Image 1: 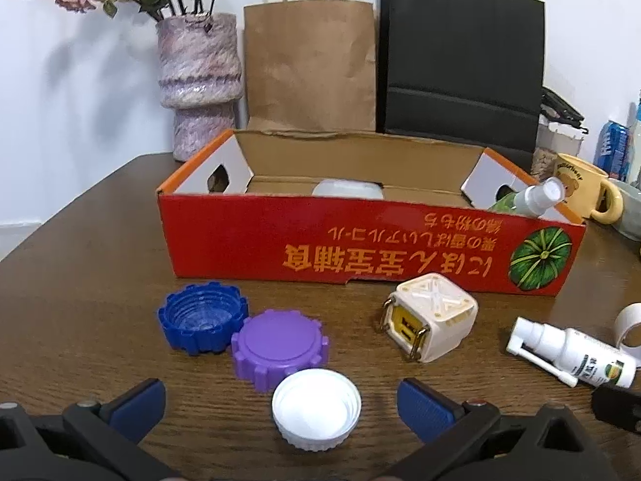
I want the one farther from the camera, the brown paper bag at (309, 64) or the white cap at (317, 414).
The brown paper bag.
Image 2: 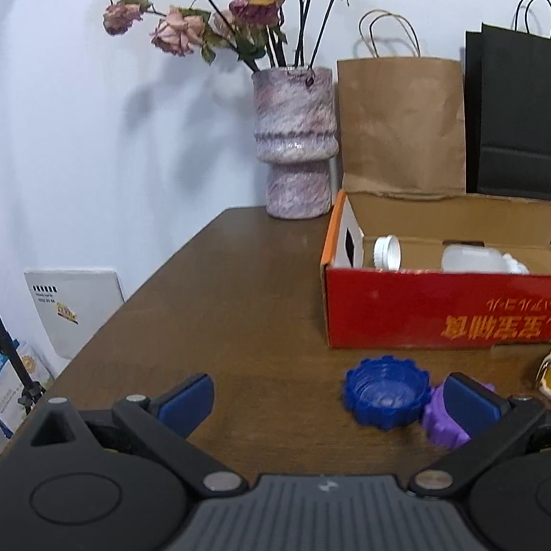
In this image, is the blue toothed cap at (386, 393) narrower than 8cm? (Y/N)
Y.
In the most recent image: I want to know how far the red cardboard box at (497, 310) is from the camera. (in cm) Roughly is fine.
About 25cm.
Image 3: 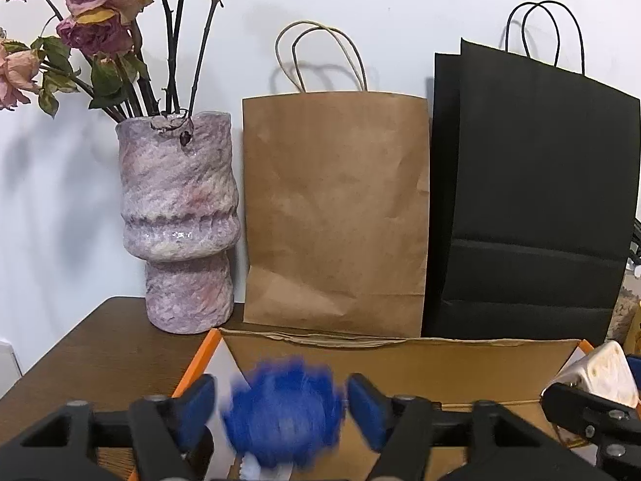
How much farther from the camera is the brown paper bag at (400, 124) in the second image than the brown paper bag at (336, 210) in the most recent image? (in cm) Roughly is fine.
15cm.
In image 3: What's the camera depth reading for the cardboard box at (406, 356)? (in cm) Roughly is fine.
About 27cm.
